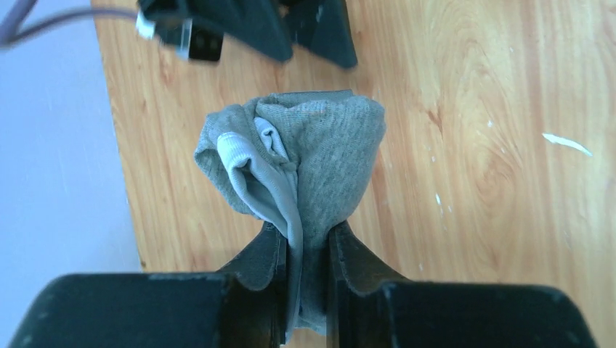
Distance of the point at (557,111) from the lens?
24.4 centimetres
Which is nearer to us in this shot, the underwear near (312,155) or the wooden table near (494,181)?
The underwear
Which is nearer to the camera, would you say: the point at (75,157) or the point at (538,77)?
The point at (538,77)
Farther one, the point at (367,309) or the point at (205,241)?
The point at (205,241)
